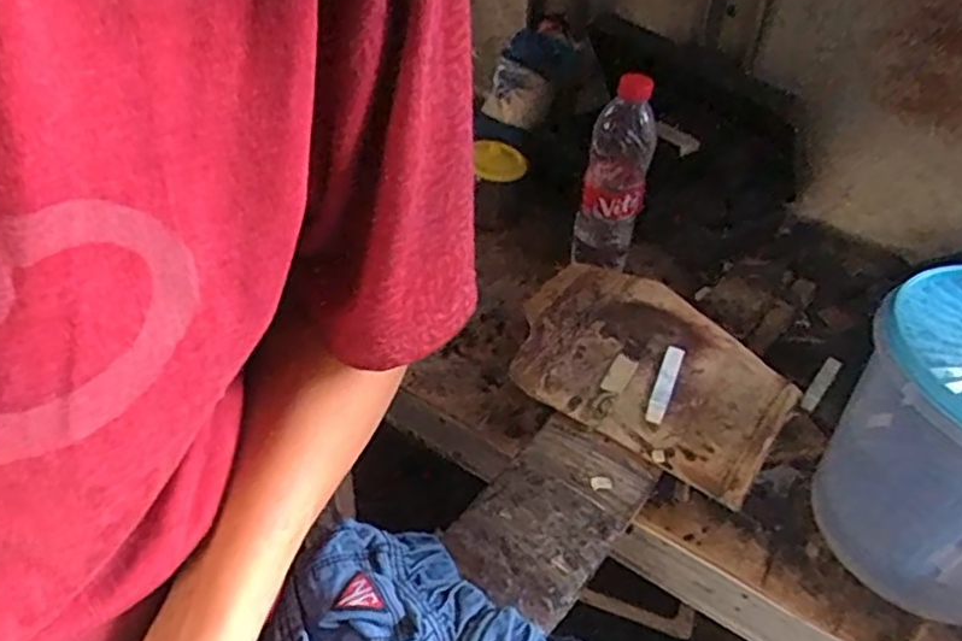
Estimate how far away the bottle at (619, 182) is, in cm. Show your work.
Edges: (638, 73), (599, 266)
True span ≈ 19.0 cm
Apparent span = √((638 - 599)² + (266 - 73)²) = 197 px
Focal length ≈ 740 px
Depth = focal length × true span / apparent span = 740 × 19.0 / 197 = 71.4 cm
